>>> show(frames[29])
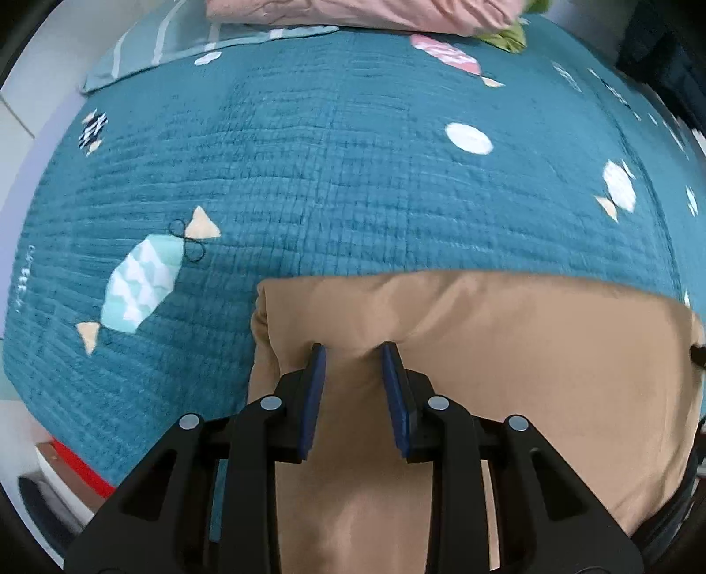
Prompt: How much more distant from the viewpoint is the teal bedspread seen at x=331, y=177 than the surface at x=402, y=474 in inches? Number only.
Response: 2.7

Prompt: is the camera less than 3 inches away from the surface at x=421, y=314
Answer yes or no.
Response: no

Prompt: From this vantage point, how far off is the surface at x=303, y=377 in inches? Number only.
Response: 3.7

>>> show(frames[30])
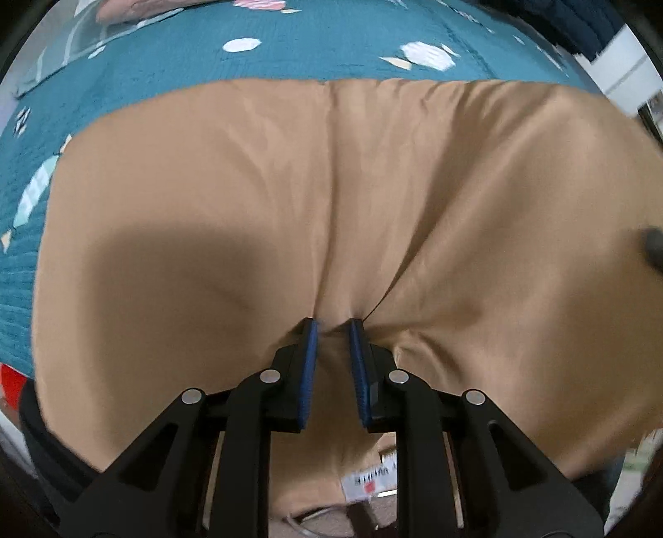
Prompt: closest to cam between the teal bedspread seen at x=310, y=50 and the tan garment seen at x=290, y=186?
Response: tan garment

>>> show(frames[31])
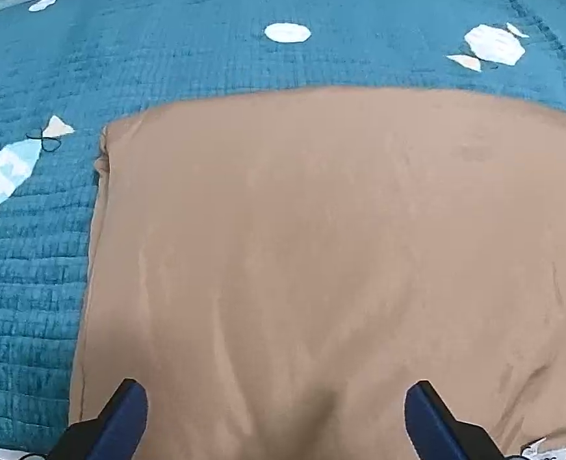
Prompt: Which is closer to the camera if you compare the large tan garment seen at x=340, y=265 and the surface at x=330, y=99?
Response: large tan garment seen at x=340, y=265

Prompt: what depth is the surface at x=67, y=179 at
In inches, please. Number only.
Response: 10.1

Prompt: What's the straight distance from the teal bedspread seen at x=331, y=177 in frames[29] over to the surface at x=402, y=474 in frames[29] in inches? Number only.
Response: 7.1

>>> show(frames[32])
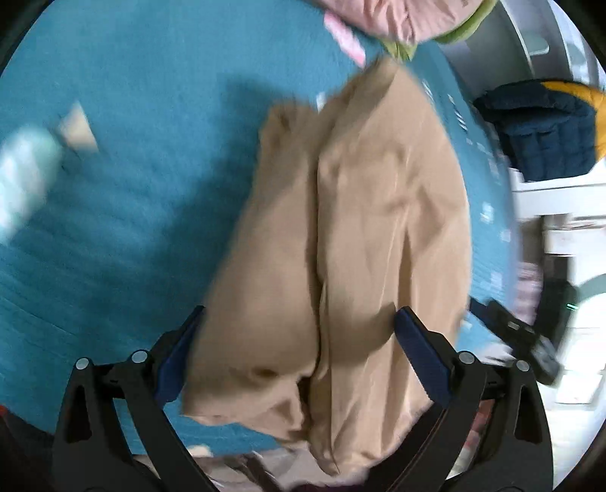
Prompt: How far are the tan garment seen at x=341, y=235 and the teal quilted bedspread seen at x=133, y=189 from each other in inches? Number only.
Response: 4.7

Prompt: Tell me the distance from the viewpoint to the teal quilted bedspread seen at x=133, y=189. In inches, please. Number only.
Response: 4.2

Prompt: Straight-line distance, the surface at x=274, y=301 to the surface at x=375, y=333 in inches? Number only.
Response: 2.0

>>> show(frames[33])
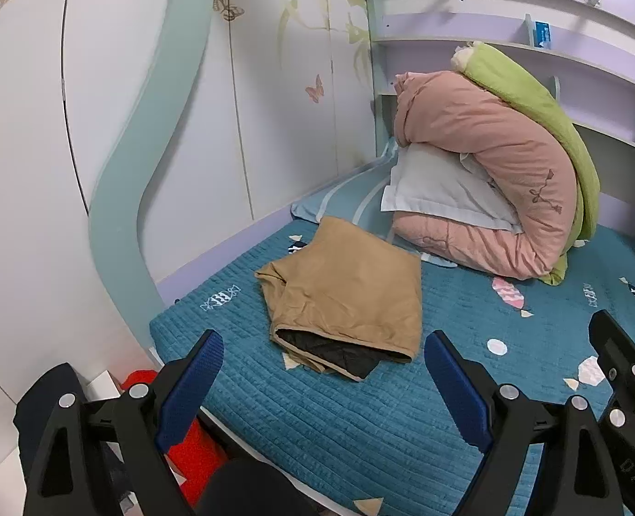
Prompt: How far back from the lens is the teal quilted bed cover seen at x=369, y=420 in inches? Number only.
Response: 13.4

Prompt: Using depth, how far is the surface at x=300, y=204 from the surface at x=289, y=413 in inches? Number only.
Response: 22.9

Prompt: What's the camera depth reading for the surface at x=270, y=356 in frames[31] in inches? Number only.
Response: 7.2

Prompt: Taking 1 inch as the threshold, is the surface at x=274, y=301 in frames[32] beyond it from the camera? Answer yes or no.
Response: yes

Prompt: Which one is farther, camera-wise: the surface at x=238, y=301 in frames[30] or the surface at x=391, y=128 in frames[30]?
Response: surface at x=391, y=128 in frames[30]

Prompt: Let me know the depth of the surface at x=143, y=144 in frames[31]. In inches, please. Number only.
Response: 9.4

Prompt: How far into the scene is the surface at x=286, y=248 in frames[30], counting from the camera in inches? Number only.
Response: 4.8

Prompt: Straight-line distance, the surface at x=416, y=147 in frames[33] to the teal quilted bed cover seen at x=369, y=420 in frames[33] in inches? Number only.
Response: 24.7

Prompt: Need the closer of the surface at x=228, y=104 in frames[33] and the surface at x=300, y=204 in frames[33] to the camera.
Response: surface at x=228, y=104 in frames[33]

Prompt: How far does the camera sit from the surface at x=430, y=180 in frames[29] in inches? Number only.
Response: 6.8

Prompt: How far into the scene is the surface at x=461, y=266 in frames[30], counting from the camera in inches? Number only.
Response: 5.1

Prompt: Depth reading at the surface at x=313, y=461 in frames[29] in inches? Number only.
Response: 4.3

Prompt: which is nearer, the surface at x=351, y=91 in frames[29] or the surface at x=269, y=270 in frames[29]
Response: surface at x=269, y=270 in frames[29]

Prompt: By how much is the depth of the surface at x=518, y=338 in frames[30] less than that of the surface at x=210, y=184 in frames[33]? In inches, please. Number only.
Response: 18.0

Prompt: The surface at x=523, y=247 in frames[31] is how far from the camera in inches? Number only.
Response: 8.3

